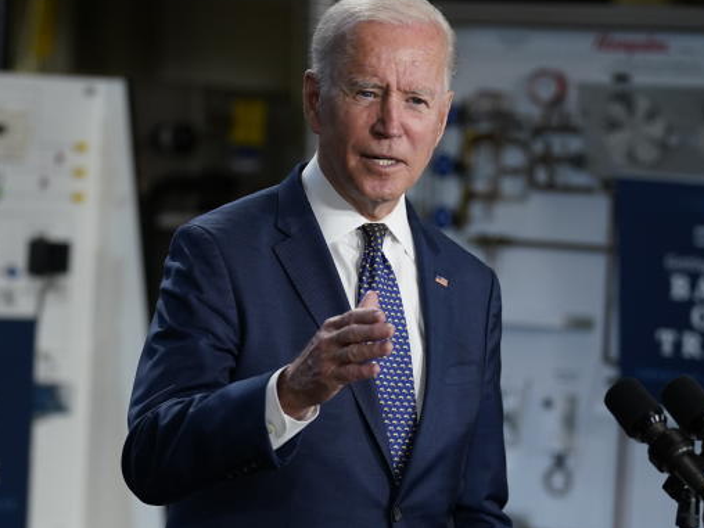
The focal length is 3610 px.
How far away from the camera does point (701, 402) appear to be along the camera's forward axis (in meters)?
3.73

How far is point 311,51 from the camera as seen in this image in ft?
14.1

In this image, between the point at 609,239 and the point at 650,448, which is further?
the point at 609,239

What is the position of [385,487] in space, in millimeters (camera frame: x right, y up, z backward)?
(39, -254, -4114)

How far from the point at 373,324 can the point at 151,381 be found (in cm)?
77

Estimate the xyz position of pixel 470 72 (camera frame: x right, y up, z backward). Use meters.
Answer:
(0.30, 0.49, -9.25)

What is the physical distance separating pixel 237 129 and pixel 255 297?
27.1 ft

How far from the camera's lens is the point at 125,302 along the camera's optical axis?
9077 millimetres

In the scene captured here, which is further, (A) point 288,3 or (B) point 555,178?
(A) point 288,3

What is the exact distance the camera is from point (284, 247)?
13.6 feet

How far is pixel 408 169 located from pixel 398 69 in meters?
0.14

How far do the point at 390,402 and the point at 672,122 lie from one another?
188 inches

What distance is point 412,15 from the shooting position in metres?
4.07

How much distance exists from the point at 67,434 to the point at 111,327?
0.29 m

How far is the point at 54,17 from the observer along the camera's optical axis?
16581 millimetres

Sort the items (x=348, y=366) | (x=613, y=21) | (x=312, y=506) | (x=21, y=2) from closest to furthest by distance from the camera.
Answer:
1. (x=348, y=366)
2. (x=312, y=506)
3. (x=613, y=21)
4. (x=21, y=2)

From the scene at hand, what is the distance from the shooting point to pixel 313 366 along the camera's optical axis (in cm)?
346

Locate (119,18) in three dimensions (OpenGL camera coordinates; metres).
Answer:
(-1.10, 1.16, -17.16)

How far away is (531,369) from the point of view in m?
9.23

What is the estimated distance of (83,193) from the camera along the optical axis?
29.7ft

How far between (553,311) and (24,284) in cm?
134

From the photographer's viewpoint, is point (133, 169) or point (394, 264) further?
point (133, 169)

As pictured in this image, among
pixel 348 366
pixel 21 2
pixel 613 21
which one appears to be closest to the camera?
pixel 348 366
